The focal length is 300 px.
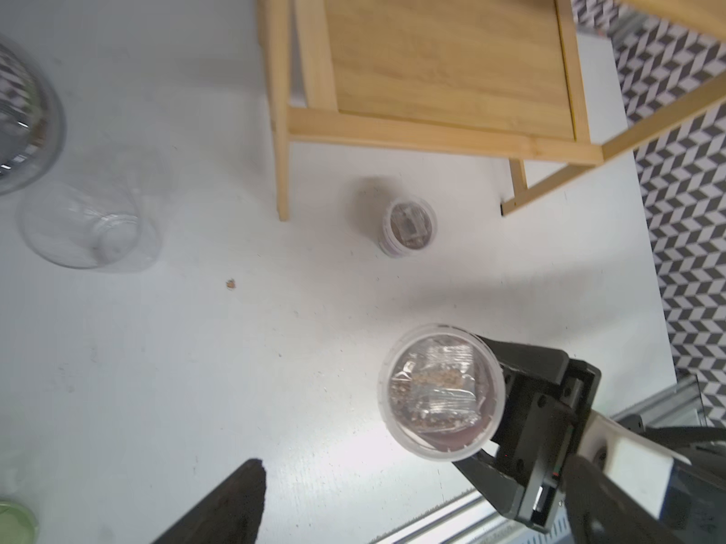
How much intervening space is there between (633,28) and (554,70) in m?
0.528

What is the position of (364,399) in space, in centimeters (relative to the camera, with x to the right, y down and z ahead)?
(0.4, 15.6, 38.9)

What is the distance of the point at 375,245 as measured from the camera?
0.422 metres

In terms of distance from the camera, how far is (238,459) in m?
0.345

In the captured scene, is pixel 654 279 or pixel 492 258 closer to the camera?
pixel 492 258

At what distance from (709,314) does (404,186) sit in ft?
2.097

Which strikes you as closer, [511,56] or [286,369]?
[511,56]

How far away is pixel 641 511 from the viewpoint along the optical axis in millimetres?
59

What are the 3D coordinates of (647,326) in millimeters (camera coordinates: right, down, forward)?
(578, 102, 552)

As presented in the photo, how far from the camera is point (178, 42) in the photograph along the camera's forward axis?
1.295ft

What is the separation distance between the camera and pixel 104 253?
34.3cm

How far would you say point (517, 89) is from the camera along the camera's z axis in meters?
0.298

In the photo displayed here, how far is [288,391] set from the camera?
0.368 metres

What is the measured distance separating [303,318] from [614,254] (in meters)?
0.599

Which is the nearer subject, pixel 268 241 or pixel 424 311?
pixel 268 241

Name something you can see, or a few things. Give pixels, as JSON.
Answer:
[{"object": "seed container", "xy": [440, 391]}]

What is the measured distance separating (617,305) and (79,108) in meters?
0.825

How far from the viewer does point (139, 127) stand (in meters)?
0.370
